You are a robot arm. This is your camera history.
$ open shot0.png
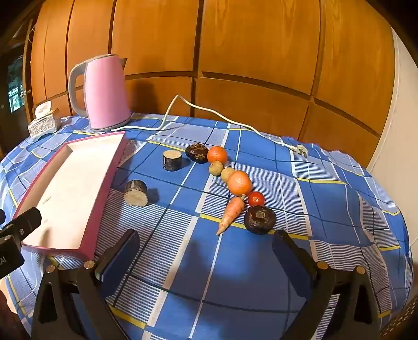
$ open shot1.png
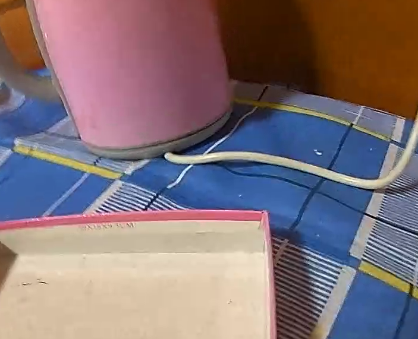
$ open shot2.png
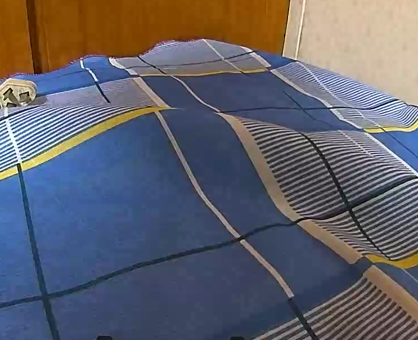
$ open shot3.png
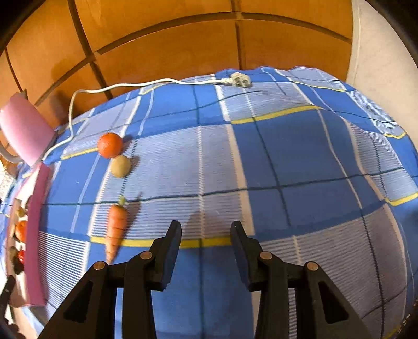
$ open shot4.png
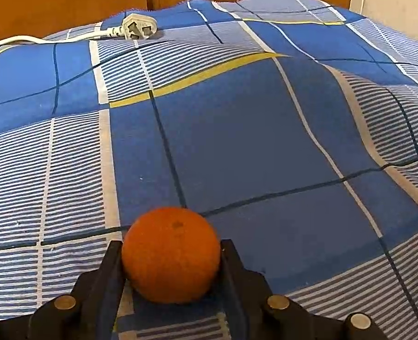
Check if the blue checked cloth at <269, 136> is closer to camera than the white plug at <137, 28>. yes
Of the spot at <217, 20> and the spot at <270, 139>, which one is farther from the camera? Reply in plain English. From the camera's viewpoint, the farther of the spot at <270, 139> and the spot at <217, 20> is the spot at <217, 20>.
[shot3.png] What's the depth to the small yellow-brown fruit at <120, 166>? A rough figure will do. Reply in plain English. The small yellow-brown fruit at <120, 166> lies at roughly 174 mm from the camera.
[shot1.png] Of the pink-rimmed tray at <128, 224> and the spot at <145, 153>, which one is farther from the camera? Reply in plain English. Of the spot at <145, 153> and the pink-rimmed tray at <128, 224>, the one with the larger depth is the spot at <145, 153>.
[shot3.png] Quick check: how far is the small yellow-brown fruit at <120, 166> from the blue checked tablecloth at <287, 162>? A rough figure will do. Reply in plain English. As the crow flies, the small yellow-brown fruit at <120, 166> to the blue checked tablecloth at <287, 162> is 193 mm.
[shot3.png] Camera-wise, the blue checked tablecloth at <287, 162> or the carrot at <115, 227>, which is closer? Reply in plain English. In the depth comparison of the blue checked tablecloth at <287, 162> and the carrot at <115, 227>, the closer one is the carrot.
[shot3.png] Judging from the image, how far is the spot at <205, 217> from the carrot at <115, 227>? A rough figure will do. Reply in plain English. From the spot at <205, 217> to the carrot at <115, 227> it is 86 mm.
